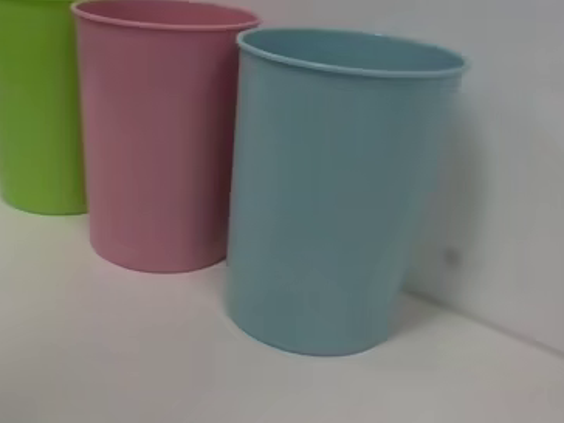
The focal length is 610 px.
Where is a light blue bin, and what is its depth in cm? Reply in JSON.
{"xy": [333, 161], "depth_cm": 40.0}
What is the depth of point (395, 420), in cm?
42.9
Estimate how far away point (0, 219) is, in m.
0.66
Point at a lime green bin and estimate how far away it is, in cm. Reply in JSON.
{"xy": [27, 41], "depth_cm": 56.9}
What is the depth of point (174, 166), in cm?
52.3
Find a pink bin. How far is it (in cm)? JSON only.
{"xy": [158, 99], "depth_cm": 49.0}
